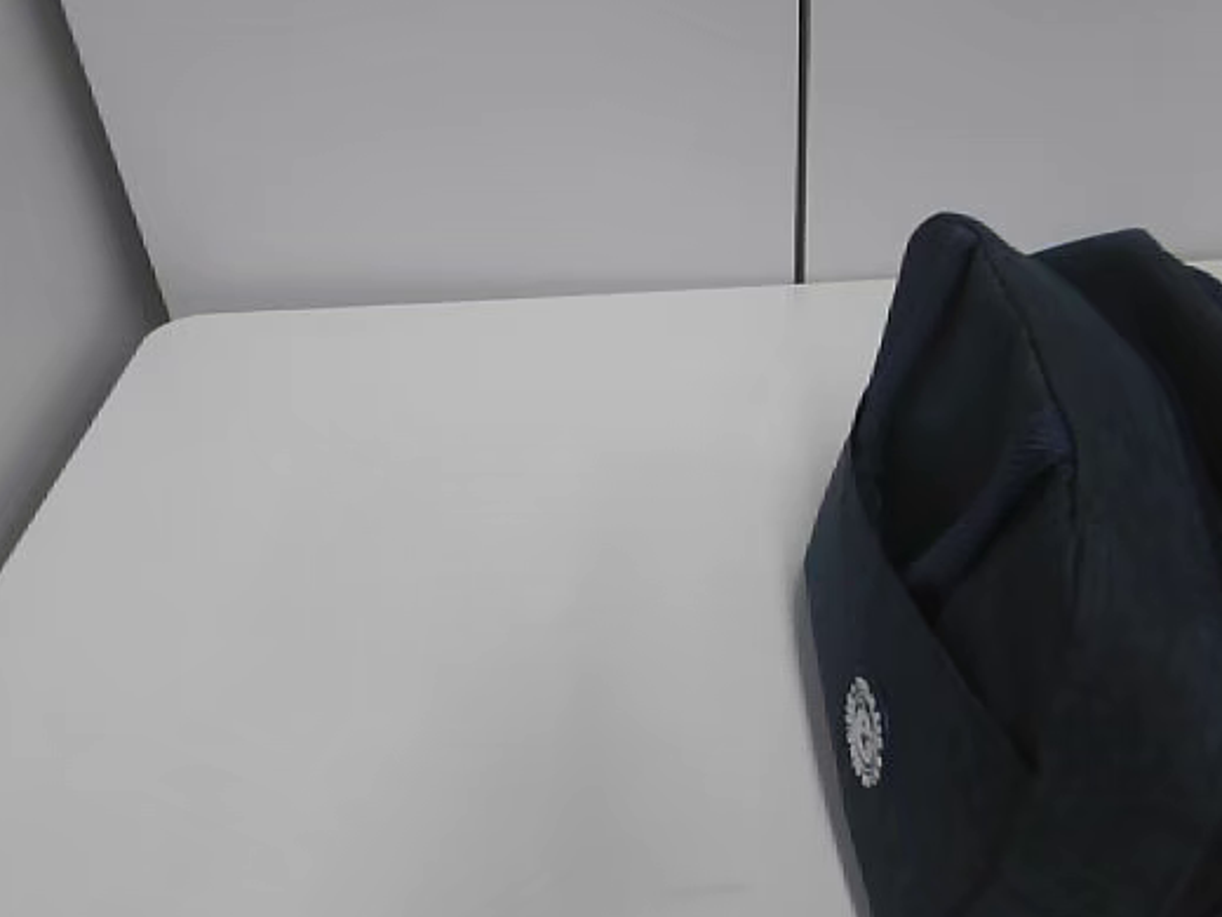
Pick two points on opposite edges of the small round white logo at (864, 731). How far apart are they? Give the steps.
Physical size ≈ 3.2 cm
Edges: (859, 678), (870, 785)
Size in pixels = √((870 - 859)² + (785 - 678)²) = 108 px
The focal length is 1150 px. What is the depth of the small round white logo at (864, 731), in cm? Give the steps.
Depth = focal length · physical size / size in pixels = 1150 · 3.2 / 108 = 34.1 cm
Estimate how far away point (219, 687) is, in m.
0.414
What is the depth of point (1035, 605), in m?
0.268
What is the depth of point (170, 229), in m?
0.596
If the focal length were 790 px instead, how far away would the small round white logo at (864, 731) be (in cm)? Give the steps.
Depth = focal length · physical size / size in pixels = 790 · 3.2 / 108 = 23.4 cm
